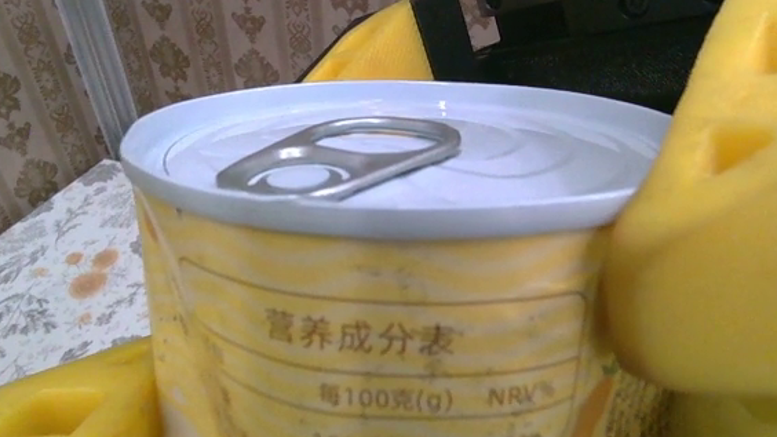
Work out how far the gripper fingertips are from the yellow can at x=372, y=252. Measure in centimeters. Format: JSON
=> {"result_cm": 5.7}
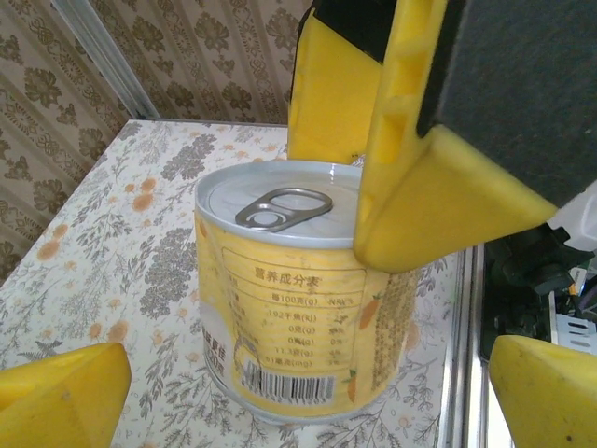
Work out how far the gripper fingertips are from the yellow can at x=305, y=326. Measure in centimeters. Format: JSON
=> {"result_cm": 0.8}
